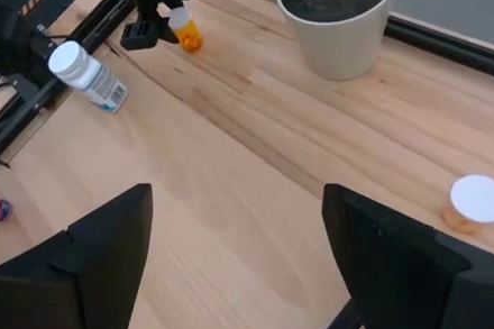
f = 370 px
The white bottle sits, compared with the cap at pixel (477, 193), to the left in the photo.
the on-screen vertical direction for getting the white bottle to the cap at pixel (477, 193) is down
